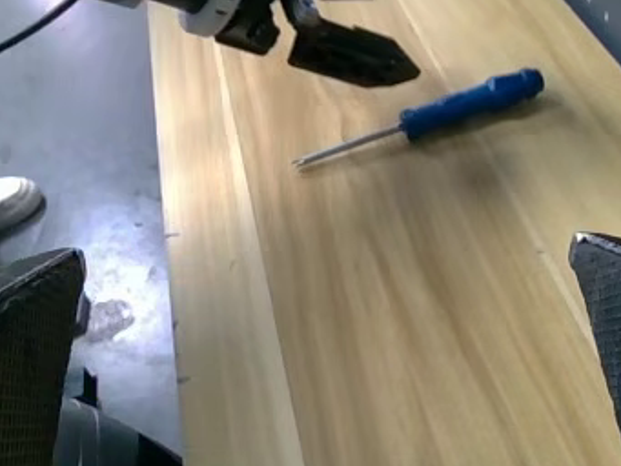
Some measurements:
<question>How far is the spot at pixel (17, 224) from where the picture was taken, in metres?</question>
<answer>approximately 1.407 m</answer>
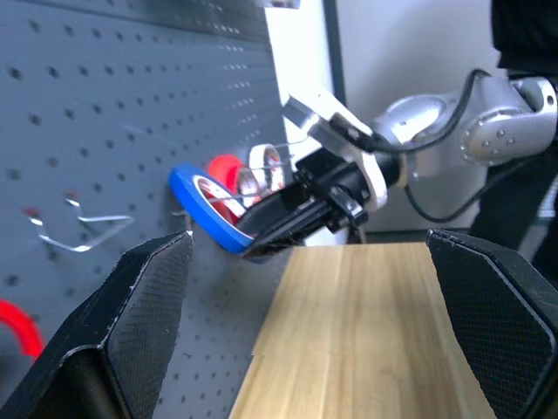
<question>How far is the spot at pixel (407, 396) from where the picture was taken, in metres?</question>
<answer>approximately 0.351 m</answer>
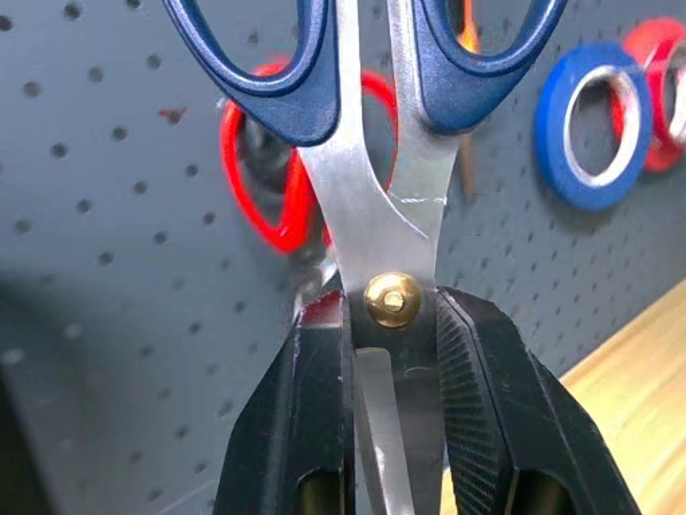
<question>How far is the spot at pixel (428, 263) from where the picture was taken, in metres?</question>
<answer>approximately 0.100 m</answer>
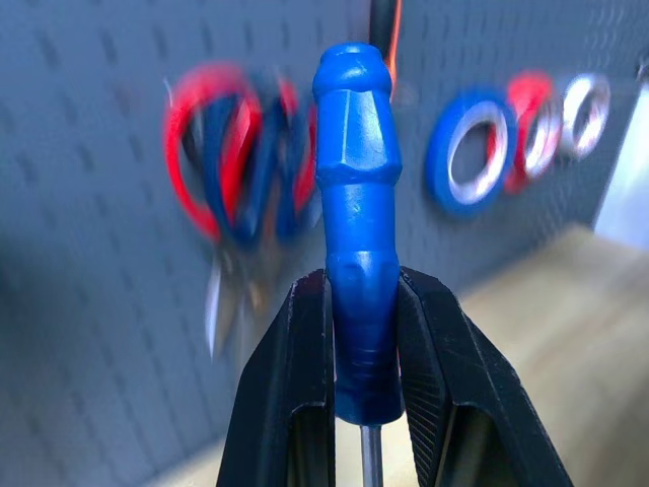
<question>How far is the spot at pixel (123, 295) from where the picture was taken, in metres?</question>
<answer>approximately 0.246 m</answer>
